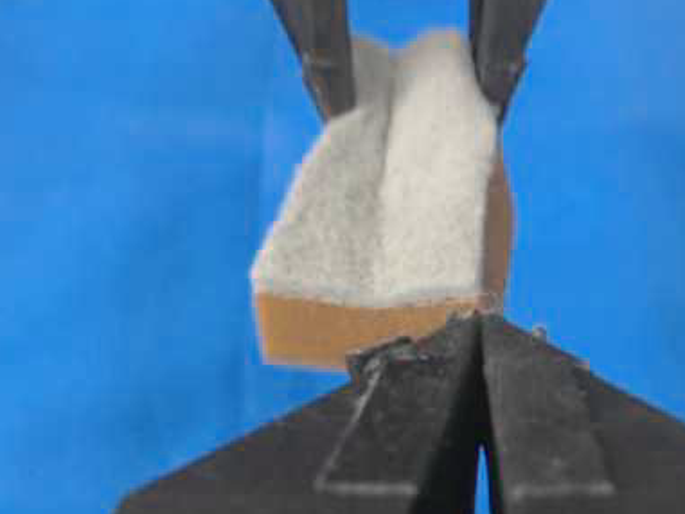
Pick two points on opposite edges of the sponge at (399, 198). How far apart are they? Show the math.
Actual size ≈ 6.0 cm
Edges: (281, 209), (508, 188)
Size in the image = √((508 - 281)² + (209 - 188)²) = 228 px
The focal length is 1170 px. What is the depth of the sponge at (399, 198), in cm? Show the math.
Depth = focal length × actual size / size in the image = 1170 × 6.0 / 228 = 30.8 cm
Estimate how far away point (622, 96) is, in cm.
59.2
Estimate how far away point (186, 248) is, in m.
0.524
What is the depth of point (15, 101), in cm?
61.0
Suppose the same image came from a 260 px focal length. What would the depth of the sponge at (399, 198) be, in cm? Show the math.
Depth = focal length × actual size / size in the image = 260 × 6.0 / 228 = 6.8 cm
